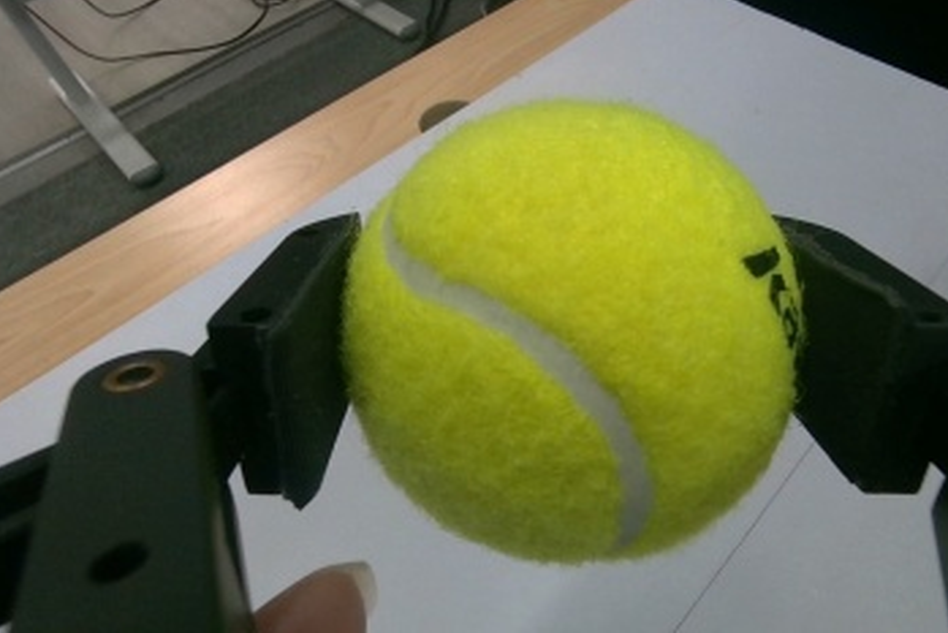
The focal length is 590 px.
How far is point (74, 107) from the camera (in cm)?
142.1
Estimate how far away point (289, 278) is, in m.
0.09
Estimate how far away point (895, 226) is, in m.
0.35
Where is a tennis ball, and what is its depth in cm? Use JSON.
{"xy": [571, 335], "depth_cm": 7.2}
